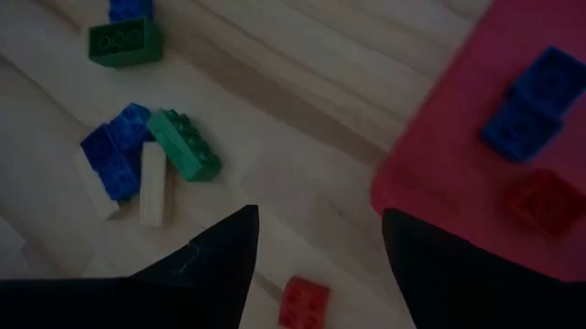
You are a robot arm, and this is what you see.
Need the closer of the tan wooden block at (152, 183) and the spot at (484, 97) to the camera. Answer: Looks like the spot at (484, 97).
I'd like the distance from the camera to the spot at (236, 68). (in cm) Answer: Roughly 26.3cm.
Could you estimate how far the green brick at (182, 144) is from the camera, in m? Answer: I'd say 0.234m.
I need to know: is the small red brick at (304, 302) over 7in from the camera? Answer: Yes.
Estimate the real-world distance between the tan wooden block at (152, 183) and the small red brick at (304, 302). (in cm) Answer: Looks like 16.2cm.
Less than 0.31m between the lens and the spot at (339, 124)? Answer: Yes.
